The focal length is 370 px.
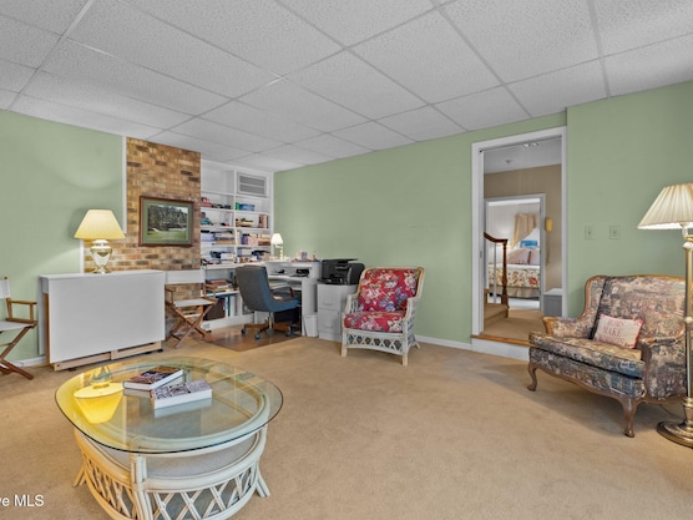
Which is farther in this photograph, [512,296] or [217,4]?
[512,296]

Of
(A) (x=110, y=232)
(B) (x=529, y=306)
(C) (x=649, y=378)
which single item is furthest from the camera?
(B) (x=529, y=306)

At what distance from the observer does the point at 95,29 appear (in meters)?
2.18

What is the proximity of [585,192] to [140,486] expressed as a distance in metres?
3.99

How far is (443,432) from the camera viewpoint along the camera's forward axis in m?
2.36

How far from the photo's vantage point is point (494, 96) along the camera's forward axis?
3336mm

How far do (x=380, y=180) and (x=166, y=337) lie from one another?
11.3 ft

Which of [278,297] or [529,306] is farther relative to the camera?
[529,306]

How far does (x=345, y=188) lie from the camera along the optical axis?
5.40m

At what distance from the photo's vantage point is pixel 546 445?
7.26 feet

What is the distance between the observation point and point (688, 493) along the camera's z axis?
1.81 metres

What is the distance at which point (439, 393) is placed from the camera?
3000 mm

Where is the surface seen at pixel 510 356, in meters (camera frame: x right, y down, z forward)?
(1.72, 1.02, 4.02)

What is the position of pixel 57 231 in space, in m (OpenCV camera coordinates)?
(-3.04, -0.30, 3.76)

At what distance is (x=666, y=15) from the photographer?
2220 mm

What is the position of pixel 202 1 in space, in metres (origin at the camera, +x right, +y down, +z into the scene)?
(-0.78, -1.40, 1.98)

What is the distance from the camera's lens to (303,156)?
5264 mm

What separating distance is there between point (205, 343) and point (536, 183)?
629 cm

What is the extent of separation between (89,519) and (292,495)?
853 mm

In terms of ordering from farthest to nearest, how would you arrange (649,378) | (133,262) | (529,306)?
1. (529,306)
2. (133,262)
3. (649,378)

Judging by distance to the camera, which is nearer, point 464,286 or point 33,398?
point 33,398

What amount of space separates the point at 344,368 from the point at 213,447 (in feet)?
7.35

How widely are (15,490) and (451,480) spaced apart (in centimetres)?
209
